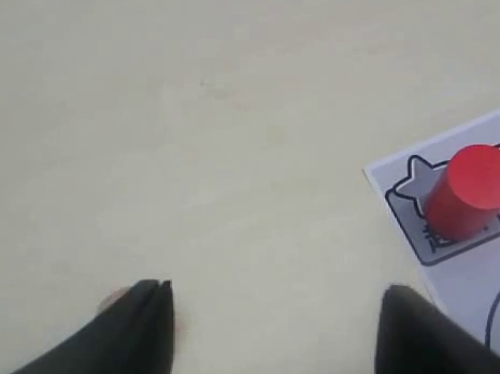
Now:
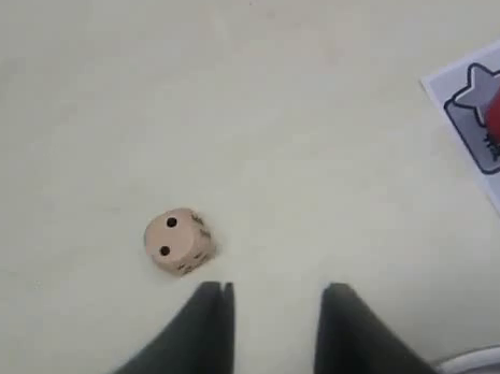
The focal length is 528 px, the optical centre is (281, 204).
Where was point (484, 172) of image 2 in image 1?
[423, 263]
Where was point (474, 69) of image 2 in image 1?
[414, 160]
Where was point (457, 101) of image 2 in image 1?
[398, 191]
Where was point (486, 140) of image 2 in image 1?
[425, 231]
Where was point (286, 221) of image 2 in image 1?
[221, 306]
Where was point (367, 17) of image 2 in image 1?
[312, 104]
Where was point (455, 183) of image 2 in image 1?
[395, 272]
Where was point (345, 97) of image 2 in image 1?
[288, 180]
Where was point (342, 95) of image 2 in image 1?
[285, 177]
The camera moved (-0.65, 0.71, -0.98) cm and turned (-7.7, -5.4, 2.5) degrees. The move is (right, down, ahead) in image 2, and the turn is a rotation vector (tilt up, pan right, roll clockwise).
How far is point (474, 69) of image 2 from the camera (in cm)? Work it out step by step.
Same point in image 1: (414, 160)
Lens distortion: small
Without the rotation = (414, 160) rotated by (7.7, 5.4, -2.5) degrees = (468, 78)
Parallax in y = 78 − 69 = 9 px, too small to triangulate
Depth ≈ 30.7 cm
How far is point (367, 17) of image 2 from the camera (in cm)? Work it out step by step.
Same point in image 1: (312, 104)
Lens distortion: small
Without the rotation = (312, 104) rotated by (7.7, 5.4, -2.5) degrees = (358, 24)
Parallax in x = 358 − 367 = -9 px, too small to triangulate
Depth ≈ 32.5 cm
